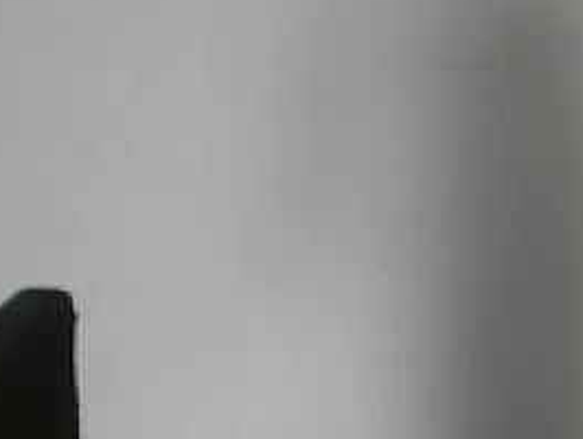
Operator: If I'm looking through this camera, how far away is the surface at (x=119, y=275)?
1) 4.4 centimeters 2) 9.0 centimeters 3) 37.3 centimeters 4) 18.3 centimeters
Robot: 3
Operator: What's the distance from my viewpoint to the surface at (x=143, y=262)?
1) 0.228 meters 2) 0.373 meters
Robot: 2
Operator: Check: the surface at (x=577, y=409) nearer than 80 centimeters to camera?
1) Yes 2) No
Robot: 1
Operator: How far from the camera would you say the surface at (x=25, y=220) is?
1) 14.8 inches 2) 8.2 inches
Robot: 1
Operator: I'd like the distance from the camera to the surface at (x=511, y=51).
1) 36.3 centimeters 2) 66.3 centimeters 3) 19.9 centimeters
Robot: 1
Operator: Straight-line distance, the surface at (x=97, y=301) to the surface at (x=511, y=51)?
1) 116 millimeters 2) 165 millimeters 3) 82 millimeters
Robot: 2
